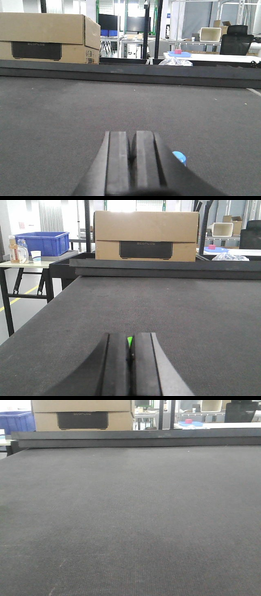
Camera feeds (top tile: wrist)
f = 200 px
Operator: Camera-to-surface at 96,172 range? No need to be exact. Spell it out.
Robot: eight centimetres
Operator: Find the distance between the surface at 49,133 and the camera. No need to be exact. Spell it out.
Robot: forty-eight centimetres
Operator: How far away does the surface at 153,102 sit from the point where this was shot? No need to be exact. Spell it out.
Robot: sixty-nine centimetres
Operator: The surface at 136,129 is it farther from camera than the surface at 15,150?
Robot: yes
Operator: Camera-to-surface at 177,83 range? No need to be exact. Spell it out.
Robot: ninety-four centimetres
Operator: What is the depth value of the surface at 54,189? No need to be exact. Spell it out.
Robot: thirty-two centimetres
